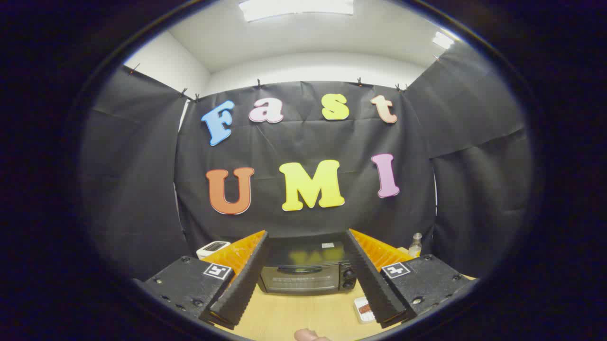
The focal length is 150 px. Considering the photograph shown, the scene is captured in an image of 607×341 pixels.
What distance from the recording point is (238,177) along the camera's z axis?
841mm

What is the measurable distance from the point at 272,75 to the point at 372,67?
1124 millimetres

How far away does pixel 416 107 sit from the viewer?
0.93 m

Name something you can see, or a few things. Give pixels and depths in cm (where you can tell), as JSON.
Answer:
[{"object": "small pale sticker", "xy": [327, 245], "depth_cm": 58.7}, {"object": "wooden table", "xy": [303, 315]}, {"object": "small clear bottle", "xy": [416, 245]}, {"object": "small white tray", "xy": [363, 309]}, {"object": "toaster oven", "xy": [308, 271], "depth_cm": 38.0}]

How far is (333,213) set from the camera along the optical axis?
823 mm

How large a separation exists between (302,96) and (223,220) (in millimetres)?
1105

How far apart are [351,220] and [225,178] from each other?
79.4cm

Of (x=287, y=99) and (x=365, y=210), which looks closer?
(x=365, y=210)

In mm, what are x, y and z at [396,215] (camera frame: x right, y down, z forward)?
(563, 316, 818)

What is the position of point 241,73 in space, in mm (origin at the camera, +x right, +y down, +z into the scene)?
(-758, -1298, 1234)

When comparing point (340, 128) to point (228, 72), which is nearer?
point (340, 128)

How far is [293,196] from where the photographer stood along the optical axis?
0.84 m

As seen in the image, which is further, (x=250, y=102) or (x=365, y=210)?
(x=250, y=102)

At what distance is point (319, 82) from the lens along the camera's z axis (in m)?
1.05

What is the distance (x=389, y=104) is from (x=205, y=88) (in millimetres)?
2048

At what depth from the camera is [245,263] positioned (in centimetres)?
8.0

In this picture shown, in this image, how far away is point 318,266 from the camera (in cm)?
40.2

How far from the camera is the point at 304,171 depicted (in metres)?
0.89
